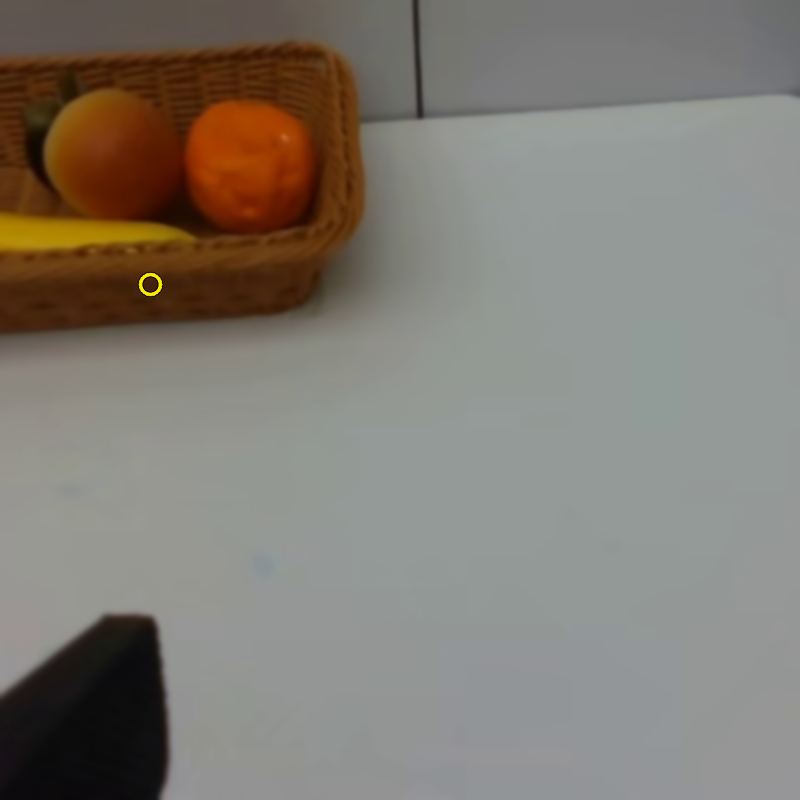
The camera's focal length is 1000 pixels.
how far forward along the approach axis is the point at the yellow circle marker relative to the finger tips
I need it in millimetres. about 360 mm
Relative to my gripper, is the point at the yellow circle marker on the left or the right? left
